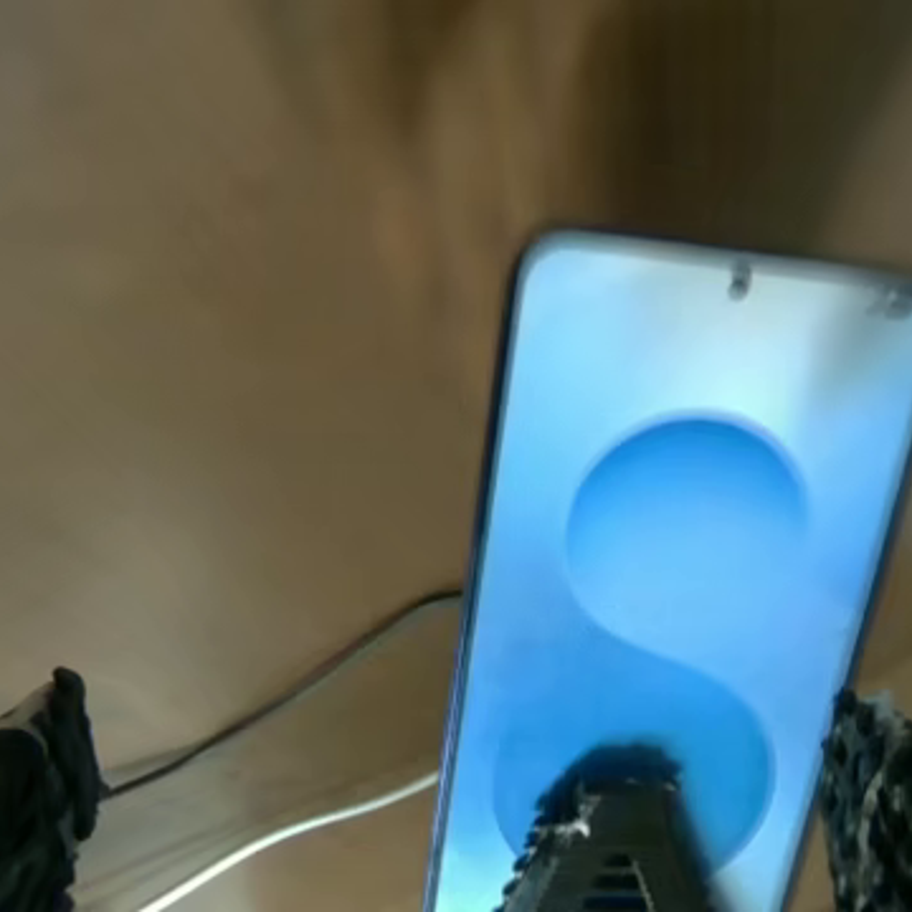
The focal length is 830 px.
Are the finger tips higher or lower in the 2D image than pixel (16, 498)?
lower
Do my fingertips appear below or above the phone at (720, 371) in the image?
below
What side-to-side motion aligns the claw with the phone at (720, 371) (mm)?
43 right
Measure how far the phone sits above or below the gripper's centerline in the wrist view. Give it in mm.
25 up
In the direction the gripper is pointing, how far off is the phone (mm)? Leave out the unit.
57
